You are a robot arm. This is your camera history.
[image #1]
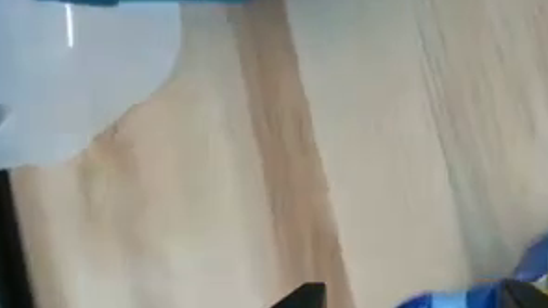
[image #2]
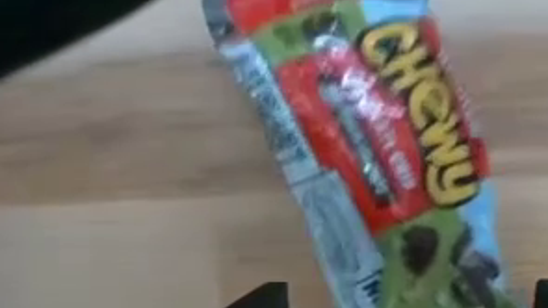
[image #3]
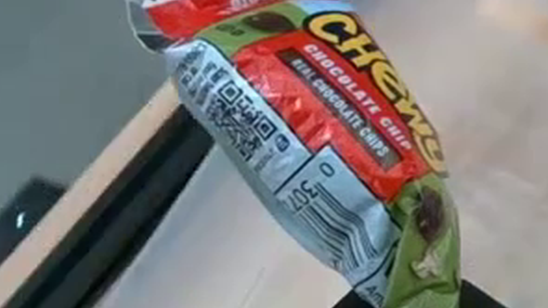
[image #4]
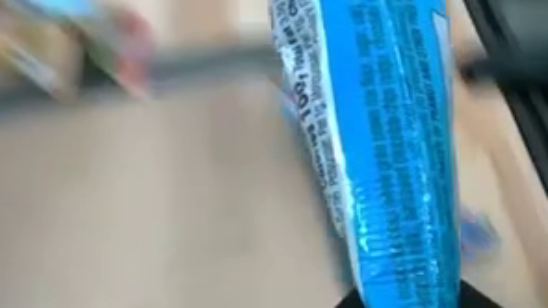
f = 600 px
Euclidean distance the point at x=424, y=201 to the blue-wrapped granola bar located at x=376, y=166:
0.9 cm.
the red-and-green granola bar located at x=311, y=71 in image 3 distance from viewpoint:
9.3 cm.
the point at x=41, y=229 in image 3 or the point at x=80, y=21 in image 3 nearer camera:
The point at x=41, y=229 in image 3.
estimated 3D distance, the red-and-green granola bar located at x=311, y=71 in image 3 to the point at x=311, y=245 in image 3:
2.7 cm.
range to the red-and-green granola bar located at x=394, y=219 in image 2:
10.8 cm.
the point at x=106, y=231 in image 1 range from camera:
30.3 cm.
